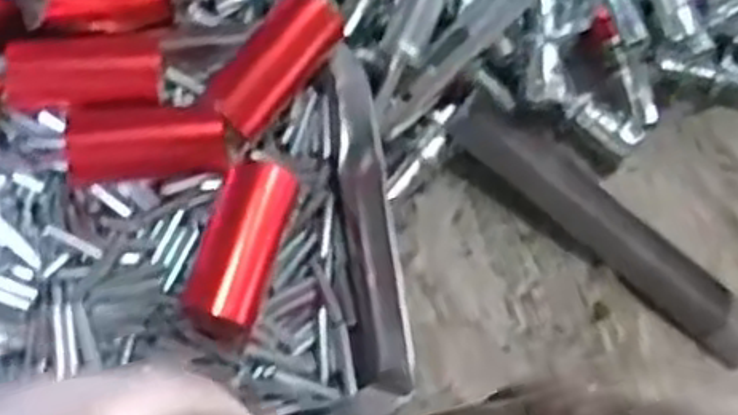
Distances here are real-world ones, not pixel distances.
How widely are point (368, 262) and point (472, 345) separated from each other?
0.057 meters

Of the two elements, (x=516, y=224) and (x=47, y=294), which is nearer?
(x=47, y=294)

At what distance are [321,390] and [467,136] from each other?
12.4 centimetres

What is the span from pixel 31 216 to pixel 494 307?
0.189 m

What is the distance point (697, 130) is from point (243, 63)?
0.204 m

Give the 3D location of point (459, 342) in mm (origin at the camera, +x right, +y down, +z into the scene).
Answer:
(34, 52, 399)

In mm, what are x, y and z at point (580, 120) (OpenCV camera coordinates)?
(88, -38, 431)

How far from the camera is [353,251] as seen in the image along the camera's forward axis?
0.382 m

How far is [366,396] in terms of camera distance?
13.92 inches

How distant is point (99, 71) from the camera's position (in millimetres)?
397

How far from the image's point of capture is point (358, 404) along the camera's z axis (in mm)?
354

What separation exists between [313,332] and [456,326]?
0.195 feet

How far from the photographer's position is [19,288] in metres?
0.375

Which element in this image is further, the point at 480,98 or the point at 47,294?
the point at 480,98

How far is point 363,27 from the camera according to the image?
420 mm

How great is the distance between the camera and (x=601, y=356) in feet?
1.317

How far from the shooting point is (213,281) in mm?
357

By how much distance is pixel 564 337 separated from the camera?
1.325 ft

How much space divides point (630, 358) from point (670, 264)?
0.142ft

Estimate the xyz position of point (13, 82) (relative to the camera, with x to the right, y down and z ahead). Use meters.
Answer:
(-0.141, -0.049, 0.373)
